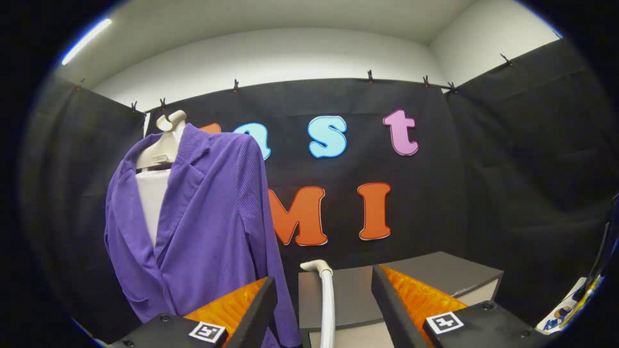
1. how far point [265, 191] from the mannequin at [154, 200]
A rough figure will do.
about 245 millimetres
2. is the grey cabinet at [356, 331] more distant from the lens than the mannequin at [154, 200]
no
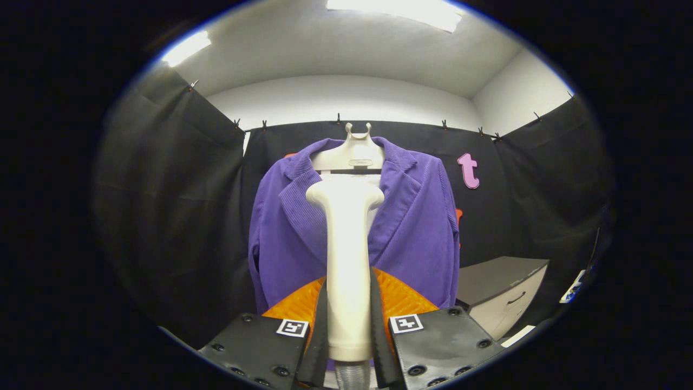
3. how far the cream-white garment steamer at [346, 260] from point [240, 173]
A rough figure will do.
about 1209 millimetres
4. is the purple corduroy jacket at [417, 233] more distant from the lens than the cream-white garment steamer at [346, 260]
yes
